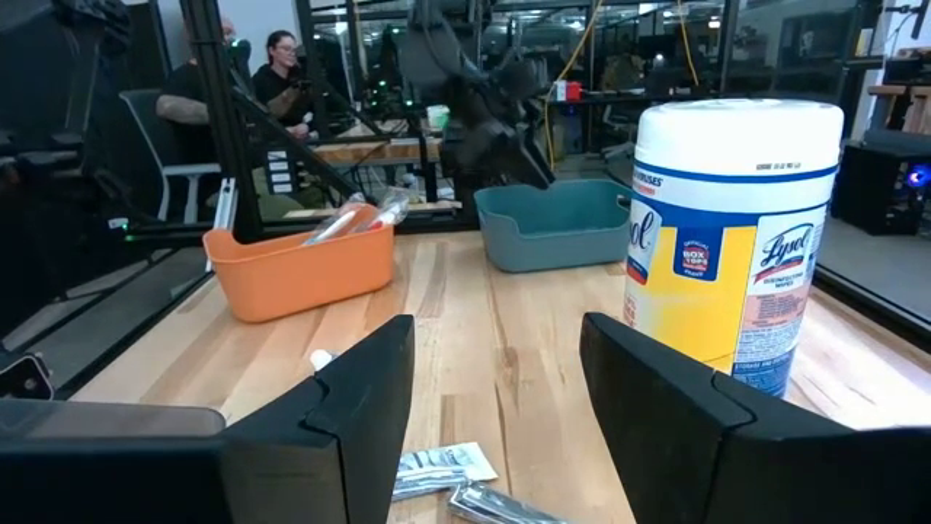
lateral delta fingertips to the orange bin near x=282, y=277
A) left: 20.5 cm
B) right: 20.5 cm
A) left: 20.5 cm
Would the gripper still be short of the orange bin near x=282, y=277 after advancing 60 cm in the direction it points?
A) No
B) Yes
A) No
